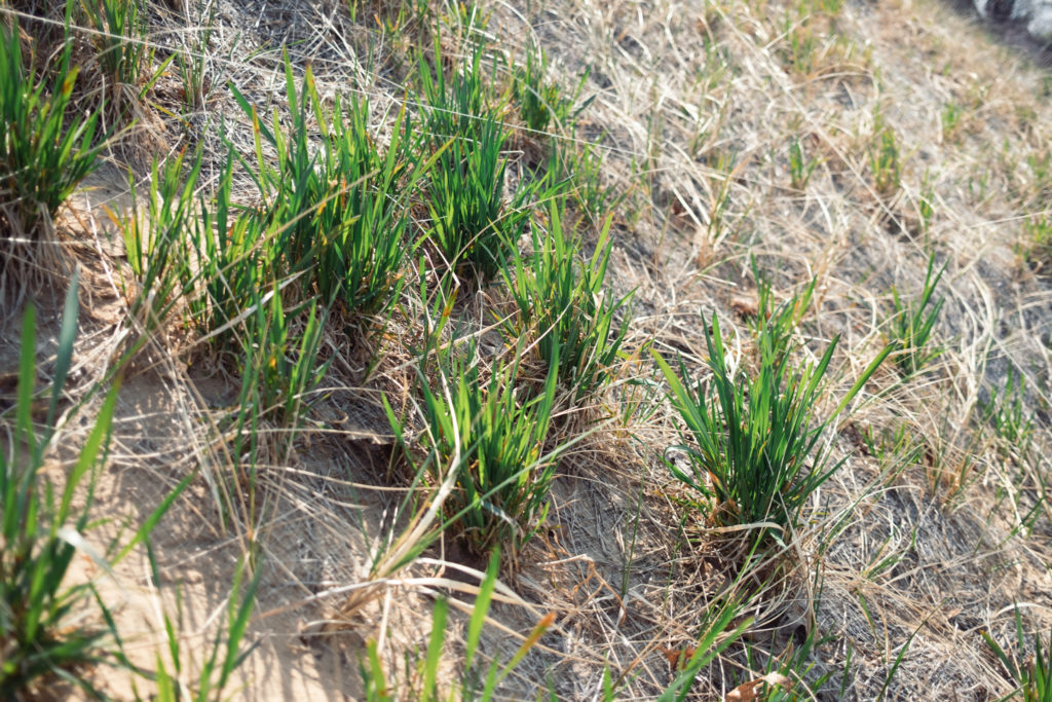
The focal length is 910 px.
### Which is nearest the camera out of pixel column 500, row 533 and pixel column 111, row 527?
Pixel column 111, row 527.

### whats closer to the camera pixel column 468, row 248 or pixel column 332, row 476
Pixel column 332, row 476.

### Could you work out the distance between the clump of green shoots at column 335, row 199 and the green seedling cluster at column 757, row 433? Roughly is fine.
441 mm.

### distance from camera to the green seedling cluster at column 757, row 433? Roughly is fine.
849 mm.

### Give me the depth of the clump of green shoots at column 335, row 199. Roughly is fine.
798 mm.

